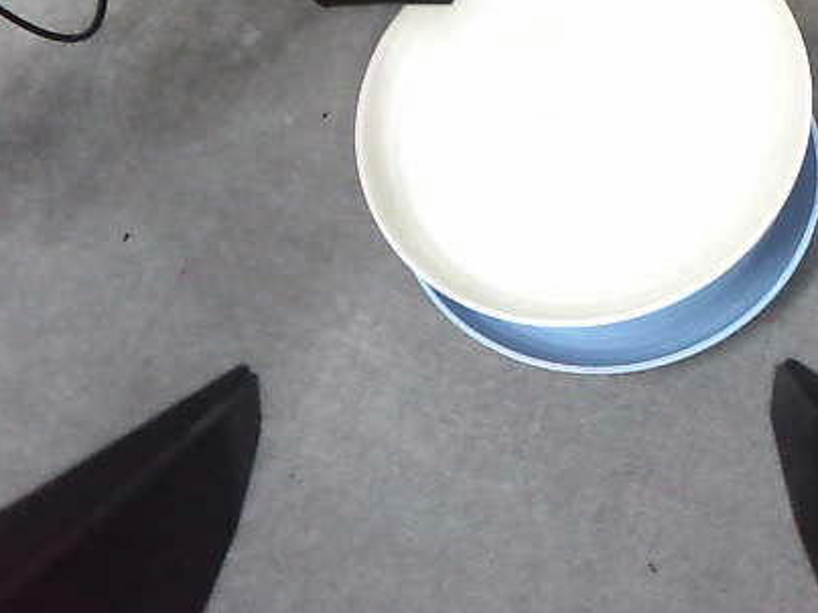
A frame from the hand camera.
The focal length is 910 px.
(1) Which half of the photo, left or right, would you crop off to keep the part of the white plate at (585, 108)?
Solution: left
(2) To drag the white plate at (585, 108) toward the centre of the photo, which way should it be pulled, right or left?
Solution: left
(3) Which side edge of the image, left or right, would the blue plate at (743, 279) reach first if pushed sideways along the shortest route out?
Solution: right
